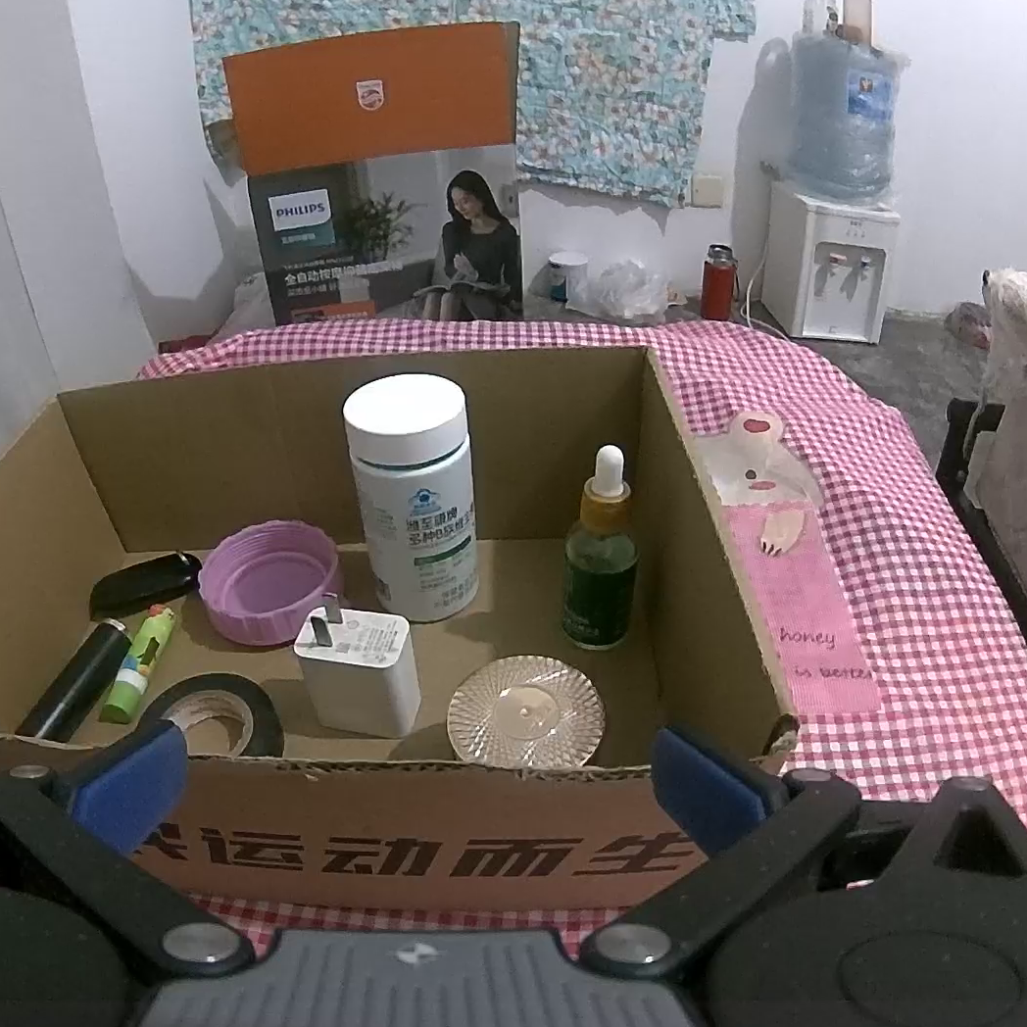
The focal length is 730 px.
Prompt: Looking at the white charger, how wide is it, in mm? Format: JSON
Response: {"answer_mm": 48}

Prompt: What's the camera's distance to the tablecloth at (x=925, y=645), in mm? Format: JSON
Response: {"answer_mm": 306}

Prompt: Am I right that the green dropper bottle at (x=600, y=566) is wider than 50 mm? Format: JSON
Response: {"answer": false}

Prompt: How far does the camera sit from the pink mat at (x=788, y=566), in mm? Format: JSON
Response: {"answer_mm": 364}

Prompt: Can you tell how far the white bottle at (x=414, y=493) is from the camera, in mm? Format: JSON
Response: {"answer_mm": 310}

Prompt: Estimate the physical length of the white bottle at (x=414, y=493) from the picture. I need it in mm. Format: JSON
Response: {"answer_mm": 119}

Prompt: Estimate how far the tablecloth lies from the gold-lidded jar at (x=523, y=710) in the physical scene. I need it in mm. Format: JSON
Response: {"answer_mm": 220}

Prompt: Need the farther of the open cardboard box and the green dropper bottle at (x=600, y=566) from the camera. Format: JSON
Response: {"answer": "green dropper bottle"}

